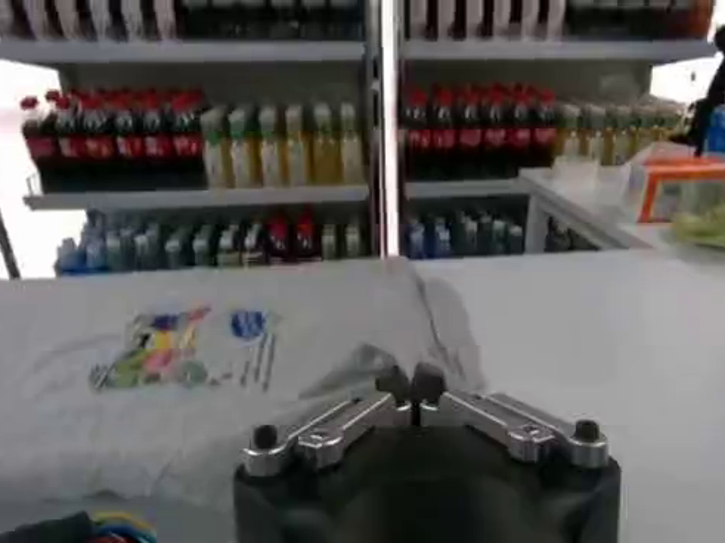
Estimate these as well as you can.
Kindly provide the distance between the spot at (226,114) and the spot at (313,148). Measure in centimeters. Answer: 25.6 cm.
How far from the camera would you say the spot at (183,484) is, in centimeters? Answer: 30.9 cm.
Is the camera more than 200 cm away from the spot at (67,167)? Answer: No.
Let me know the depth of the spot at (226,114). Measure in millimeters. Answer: 1360 mm.
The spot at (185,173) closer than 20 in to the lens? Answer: No.
